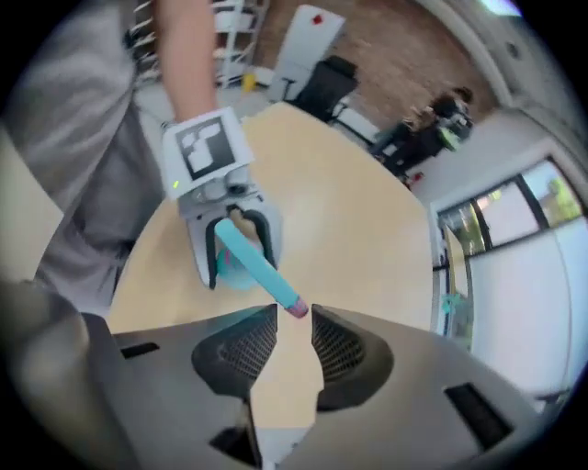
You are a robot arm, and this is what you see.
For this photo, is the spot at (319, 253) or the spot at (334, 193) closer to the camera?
the spot at (319, 253)
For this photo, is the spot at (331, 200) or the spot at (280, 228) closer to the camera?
the spot at (280, 228)
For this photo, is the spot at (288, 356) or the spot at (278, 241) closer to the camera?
the spot at (278, 241)
